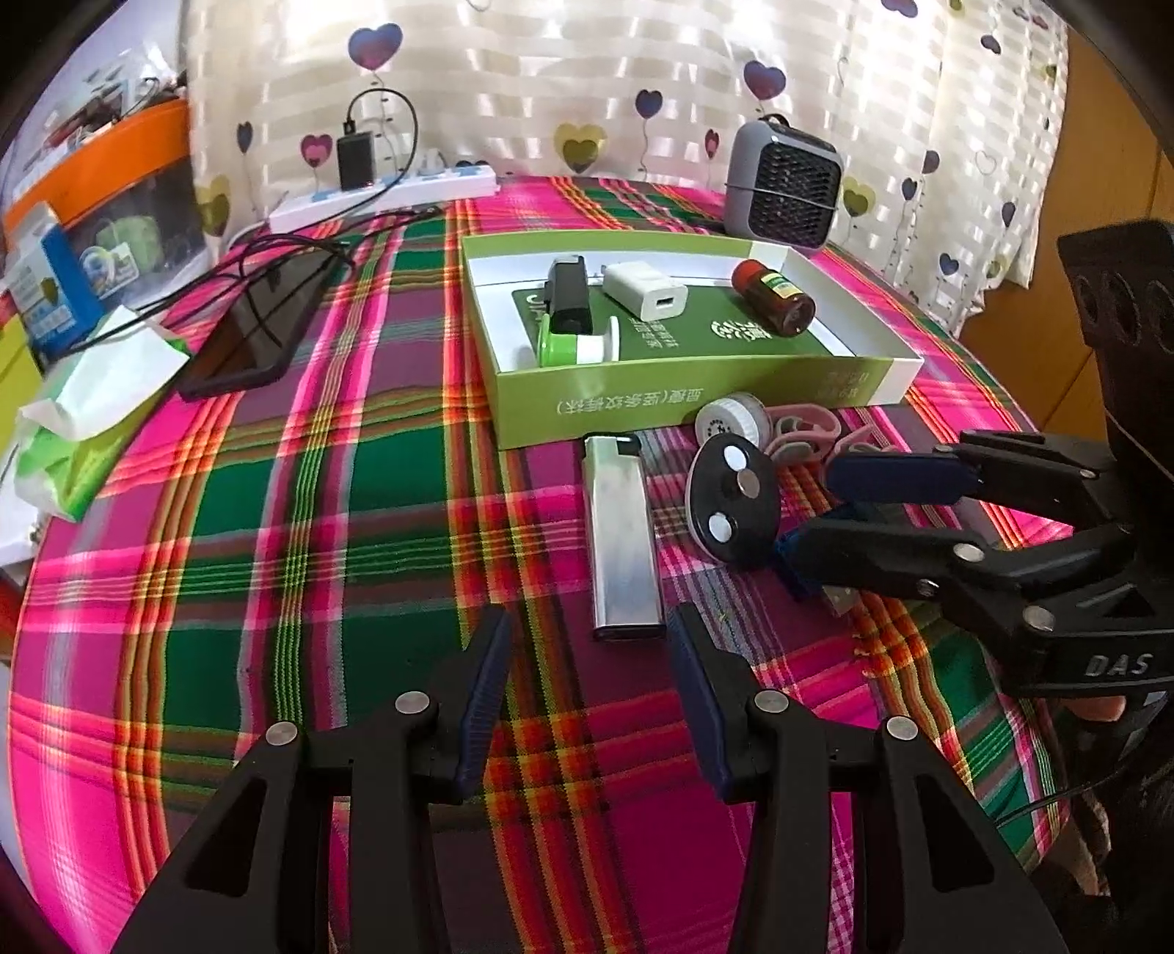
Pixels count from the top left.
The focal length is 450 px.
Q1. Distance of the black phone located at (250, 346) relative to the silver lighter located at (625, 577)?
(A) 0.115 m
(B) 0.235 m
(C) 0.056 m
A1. B

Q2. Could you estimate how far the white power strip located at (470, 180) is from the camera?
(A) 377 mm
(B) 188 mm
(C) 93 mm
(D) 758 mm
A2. A

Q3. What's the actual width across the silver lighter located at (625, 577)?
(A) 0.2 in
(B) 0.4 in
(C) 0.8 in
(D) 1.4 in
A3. C

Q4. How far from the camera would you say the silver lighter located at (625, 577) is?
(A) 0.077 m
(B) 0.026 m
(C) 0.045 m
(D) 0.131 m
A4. D

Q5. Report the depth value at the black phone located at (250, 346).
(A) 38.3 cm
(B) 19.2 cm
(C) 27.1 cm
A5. B

